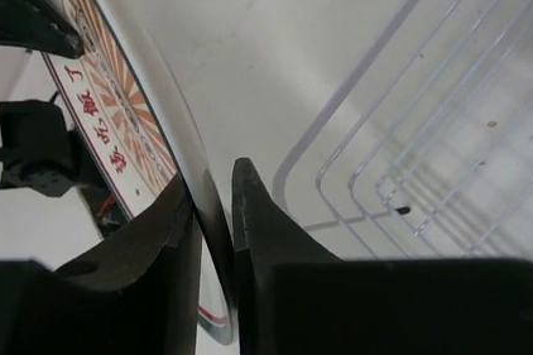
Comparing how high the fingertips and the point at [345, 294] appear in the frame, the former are higher.
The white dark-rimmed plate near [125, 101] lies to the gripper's left.
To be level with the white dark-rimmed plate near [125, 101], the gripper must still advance 5.3 cm.
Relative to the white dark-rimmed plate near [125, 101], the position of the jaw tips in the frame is lower.
